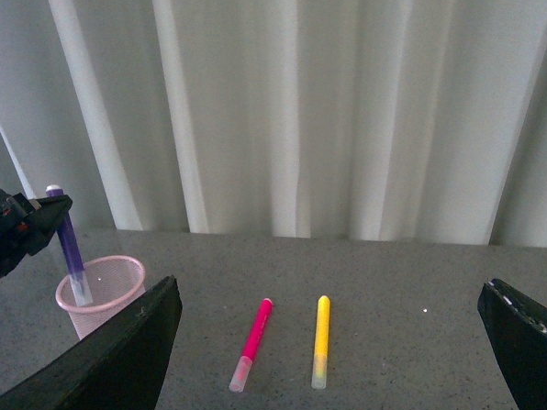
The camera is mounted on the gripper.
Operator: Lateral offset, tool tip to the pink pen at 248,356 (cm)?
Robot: 6.1 cm to the left
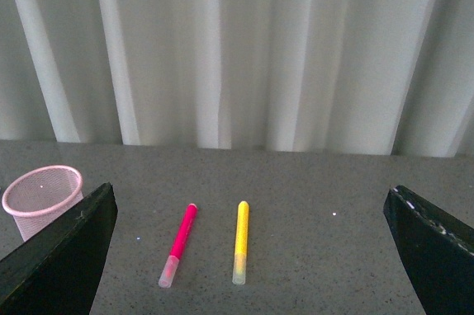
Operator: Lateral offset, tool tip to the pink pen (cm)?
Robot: 6.6 cm to the left
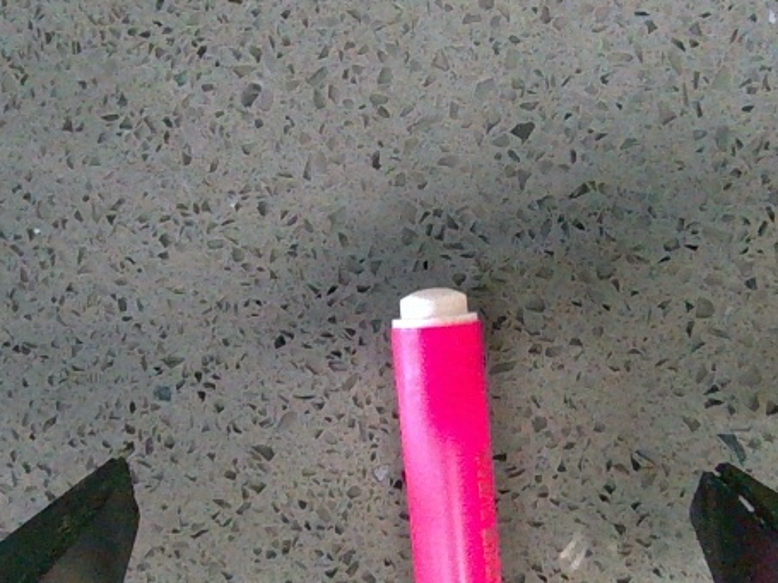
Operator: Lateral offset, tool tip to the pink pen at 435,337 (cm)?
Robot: 0.7 cm to the right
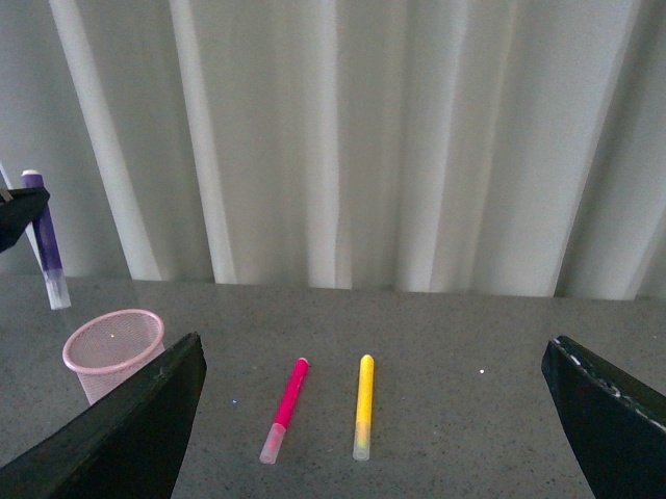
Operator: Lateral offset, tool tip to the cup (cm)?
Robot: 23.0 cm to the left
